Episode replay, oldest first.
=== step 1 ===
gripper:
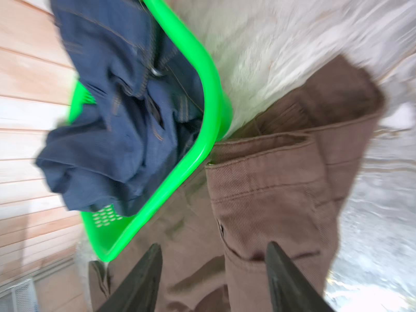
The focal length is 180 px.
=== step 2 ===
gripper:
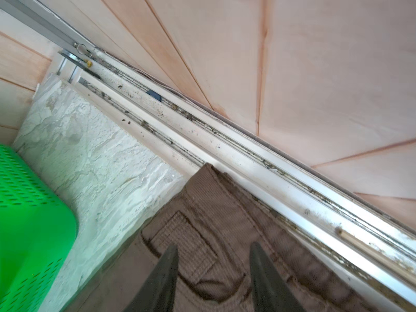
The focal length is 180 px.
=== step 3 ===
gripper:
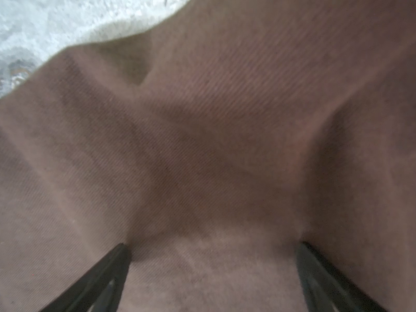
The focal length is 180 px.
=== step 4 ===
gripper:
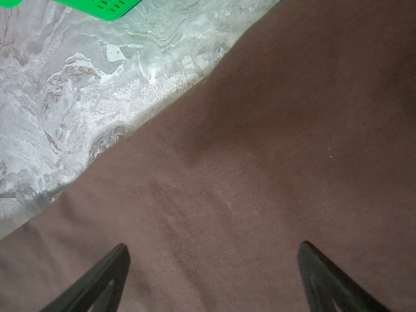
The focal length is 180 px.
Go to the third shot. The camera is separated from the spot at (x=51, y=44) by 10.1 cm.
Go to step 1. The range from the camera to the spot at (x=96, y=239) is 33.0 cm.
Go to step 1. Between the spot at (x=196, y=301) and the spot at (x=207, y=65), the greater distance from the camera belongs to the spot at (x=196, y=301).
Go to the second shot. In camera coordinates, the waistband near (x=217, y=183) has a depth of 17.1 cm.
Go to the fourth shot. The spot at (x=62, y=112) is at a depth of 27.3 cm.
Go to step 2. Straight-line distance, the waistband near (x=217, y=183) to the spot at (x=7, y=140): 36.8 cm.
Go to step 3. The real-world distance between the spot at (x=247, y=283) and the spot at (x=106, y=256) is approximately 7.8 cm.
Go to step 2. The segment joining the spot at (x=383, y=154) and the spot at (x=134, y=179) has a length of 21.6 cm.
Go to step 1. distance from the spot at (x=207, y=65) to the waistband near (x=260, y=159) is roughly 8.7 cm
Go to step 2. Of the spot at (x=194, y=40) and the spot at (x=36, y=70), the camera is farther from the spot at (x=36, y=70).
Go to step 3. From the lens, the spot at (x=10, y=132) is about 10.6 cm away.
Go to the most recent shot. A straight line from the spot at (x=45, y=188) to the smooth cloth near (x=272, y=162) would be 37.6 cm long.
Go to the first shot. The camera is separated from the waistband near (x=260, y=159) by 15.4 cm.
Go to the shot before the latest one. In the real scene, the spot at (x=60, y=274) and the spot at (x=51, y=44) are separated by 14.1 cm, point to point.
